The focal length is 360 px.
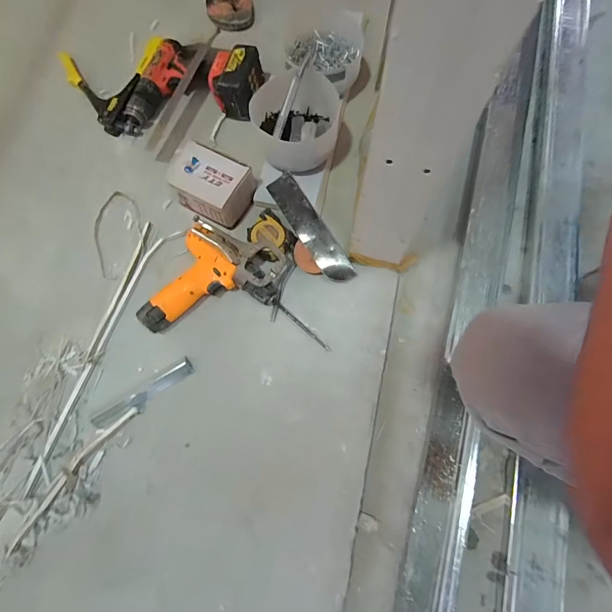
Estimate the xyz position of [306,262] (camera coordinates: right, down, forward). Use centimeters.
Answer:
(0.0, -7.6, 61.9)

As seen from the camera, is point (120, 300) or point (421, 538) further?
point (120, 300)

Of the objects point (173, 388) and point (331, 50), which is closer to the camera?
point (173, 388)

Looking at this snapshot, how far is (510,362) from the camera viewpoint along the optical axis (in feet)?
1.090

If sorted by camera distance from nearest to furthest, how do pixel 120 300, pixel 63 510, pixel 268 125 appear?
pixel 63 510 < pixel 120 300 < pixel 268 125

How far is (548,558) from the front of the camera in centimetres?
50.6

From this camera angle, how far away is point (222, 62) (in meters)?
0.676

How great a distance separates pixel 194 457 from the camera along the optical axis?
55.5cm

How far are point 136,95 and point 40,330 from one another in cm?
47.6

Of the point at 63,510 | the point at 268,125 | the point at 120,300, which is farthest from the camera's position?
the point at 268,125

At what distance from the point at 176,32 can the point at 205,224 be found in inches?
22.46

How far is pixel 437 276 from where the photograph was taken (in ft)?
2.140

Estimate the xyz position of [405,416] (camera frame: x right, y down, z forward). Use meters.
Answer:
(0.162, 0.180, 0.585)

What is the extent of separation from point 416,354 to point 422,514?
9.60 inches

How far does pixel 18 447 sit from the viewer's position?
1.853 feet

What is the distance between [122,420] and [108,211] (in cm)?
39.0

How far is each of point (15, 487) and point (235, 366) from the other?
0.372 meters

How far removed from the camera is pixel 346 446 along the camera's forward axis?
21.34 inches

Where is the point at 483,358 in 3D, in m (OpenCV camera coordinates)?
(0.178, 0.053, 0.359)

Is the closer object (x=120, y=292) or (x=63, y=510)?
(x=63, y=510)

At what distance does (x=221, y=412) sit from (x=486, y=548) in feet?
1.493

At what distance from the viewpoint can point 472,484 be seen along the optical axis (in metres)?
0.551

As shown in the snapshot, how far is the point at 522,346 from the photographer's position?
327 millimetres
